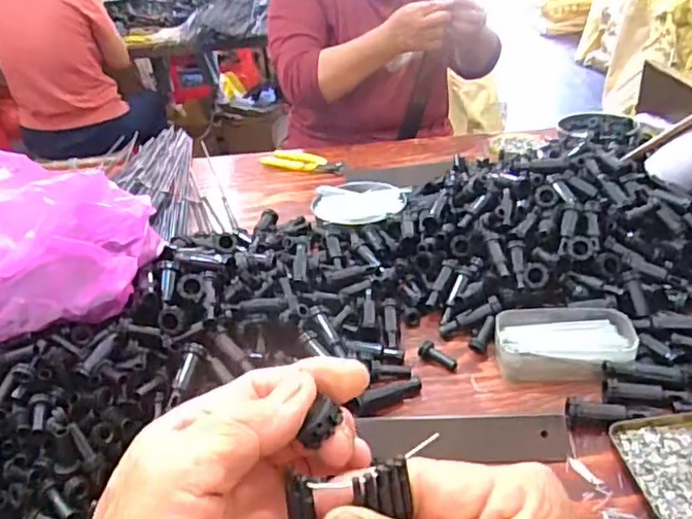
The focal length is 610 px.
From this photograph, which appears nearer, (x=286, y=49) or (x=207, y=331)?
(x=207, y=331)

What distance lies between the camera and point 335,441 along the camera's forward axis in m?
0.223

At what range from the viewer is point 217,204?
37.63 inches

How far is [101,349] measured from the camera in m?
0.543

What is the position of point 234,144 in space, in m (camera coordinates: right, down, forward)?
(-0.514, -0.528, 2.821)

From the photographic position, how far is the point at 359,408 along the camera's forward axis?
521 mm

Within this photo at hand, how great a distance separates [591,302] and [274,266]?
317 mm

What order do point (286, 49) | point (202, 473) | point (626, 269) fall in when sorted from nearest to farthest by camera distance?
point (202, 473) < point (626, 269) < point (286, 49)

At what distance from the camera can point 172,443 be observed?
20.4 cm

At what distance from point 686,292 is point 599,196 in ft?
0.512

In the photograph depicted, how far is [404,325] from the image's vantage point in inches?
25.09

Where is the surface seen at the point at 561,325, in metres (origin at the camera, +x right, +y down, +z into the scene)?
(0.211, 0.065, 0.599)

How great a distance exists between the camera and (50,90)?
1.849 m

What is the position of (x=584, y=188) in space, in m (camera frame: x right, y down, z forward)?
(0.280, -0.083, 0.720)

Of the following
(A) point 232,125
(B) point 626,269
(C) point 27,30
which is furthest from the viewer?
(A) point 232,125

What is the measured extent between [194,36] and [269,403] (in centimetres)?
204.2

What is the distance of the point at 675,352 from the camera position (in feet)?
1.778

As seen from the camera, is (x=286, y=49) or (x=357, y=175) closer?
(x=357, y=175)

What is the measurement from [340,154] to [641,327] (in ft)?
2.076

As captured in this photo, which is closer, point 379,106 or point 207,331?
point 207,331

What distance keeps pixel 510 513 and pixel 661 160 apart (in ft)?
2.232

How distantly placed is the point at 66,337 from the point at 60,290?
0.042 metres

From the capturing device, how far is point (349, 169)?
39.55 inches
